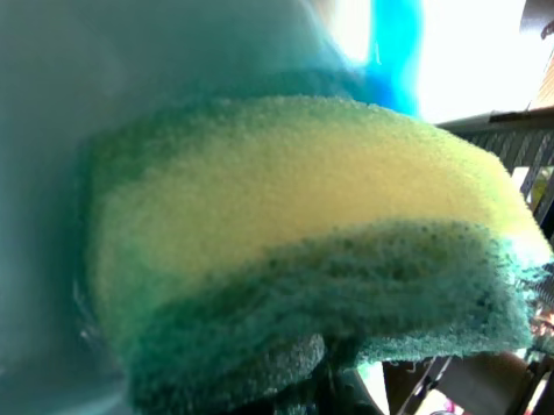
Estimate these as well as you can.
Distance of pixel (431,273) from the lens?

About 0.063 m.

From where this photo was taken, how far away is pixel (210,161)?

About 0.065 m.

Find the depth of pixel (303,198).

About 0.059 m.

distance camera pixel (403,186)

About 0.060 m.

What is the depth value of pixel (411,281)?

About 0.064 m.

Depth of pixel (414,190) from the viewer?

About 0.060 m.

